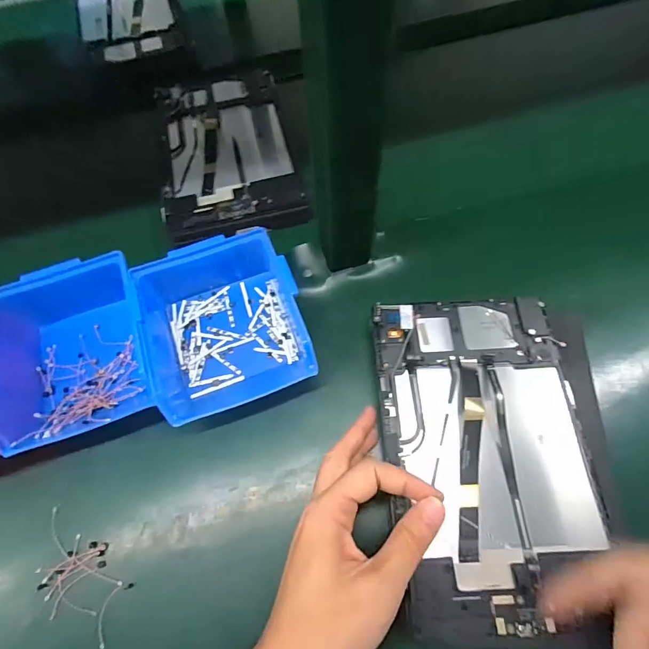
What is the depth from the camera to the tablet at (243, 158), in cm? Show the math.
Edges: (206, 84), (236, 233)
True span across the line of sight ≈ 17.4 cm
Span in pixels = √((236 − 206)² + (233 − 84)²) = 152 px
Focal length ≈ 400 px
Depth = focal length × true span / span in pixels = 400 × 17.4 / 152 = 45.8 cm
